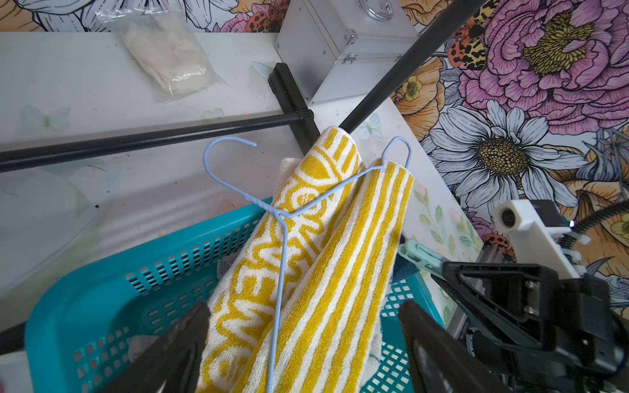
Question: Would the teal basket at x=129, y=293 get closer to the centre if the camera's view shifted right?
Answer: no

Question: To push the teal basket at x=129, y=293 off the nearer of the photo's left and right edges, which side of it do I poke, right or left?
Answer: right

